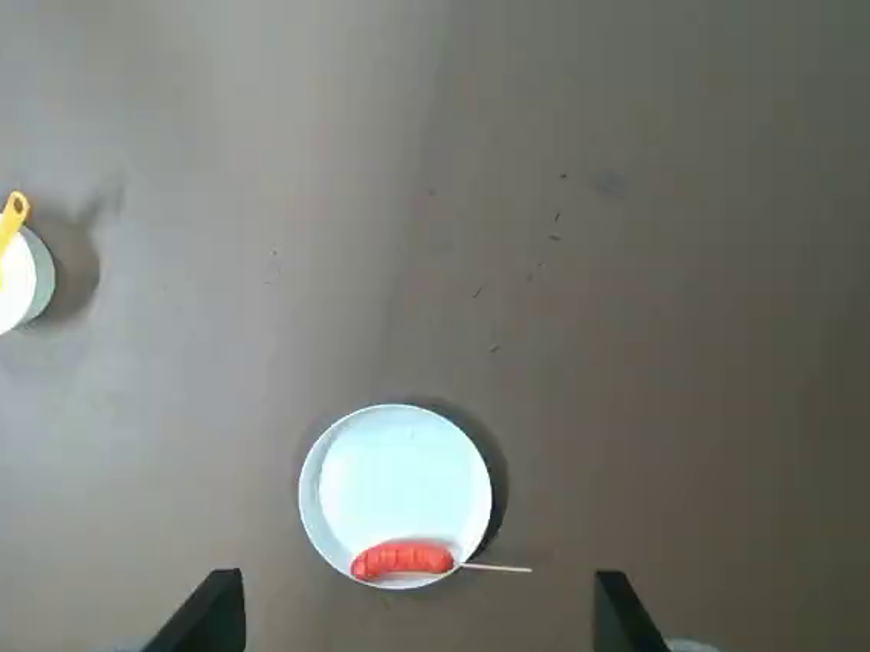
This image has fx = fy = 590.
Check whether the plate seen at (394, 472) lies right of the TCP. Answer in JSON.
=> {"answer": false}
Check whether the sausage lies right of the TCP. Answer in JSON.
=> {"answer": false}
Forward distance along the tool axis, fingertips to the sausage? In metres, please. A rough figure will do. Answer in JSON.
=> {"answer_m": 0.39}
